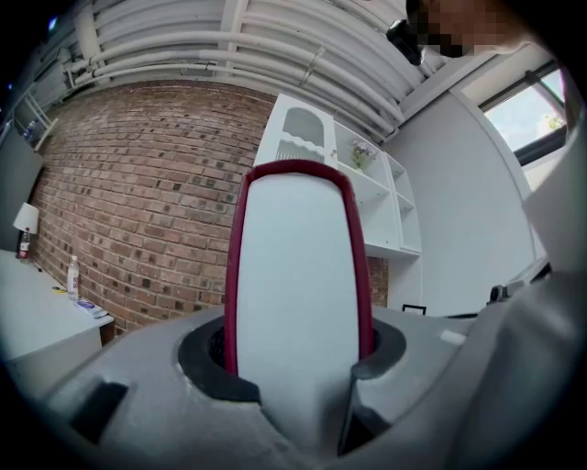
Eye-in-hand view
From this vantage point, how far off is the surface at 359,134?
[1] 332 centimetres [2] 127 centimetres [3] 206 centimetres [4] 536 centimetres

[2] 127 centimetres

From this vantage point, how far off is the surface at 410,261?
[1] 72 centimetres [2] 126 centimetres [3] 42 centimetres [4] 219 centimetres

[1] 72 centimetres

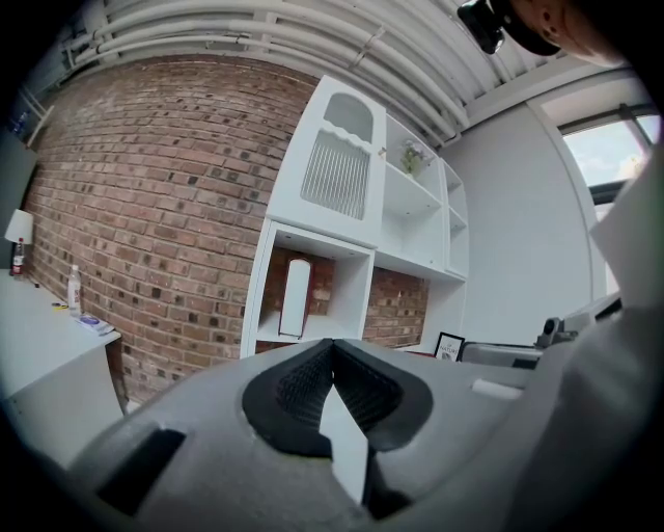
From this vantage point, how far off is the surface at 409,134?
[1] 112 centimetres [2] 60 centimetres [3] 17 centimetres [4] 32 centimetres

[2] 60 centimetres

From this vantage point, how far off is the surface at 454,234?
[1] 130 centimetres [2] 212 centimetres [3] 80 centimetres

[3] 80 centimetres

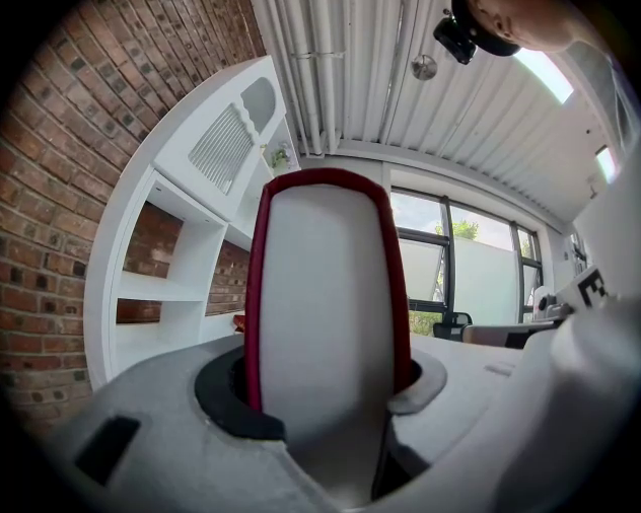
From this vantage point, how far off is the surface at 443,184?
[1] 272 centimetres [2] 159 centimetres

[2] 159 centimetres

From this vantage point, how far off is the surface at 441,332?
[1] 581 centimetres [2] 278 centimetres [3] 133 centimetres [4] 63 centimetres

[3] 133 centimetres

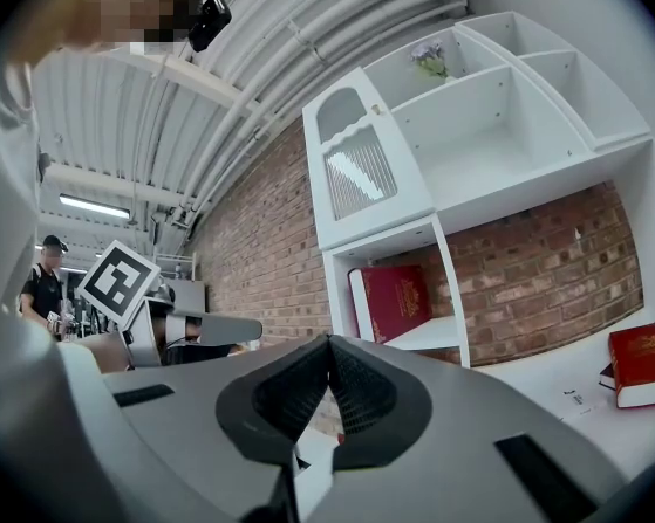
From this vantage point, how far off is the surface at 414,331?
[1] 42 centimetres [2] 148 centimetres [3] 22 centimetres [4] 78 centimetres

[1] 42 centimetres

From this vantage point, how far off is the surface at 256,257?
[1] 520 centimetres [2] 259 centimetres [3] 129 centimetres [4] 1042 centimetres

[3] 129 centimetres

